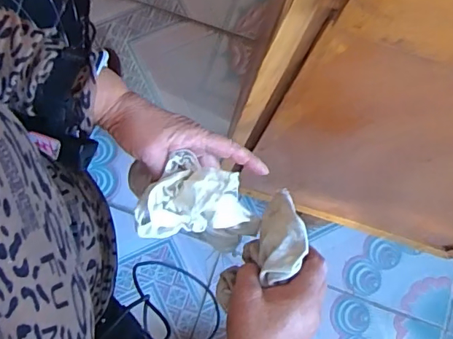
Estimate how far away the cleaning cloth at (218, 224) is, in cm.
42.3
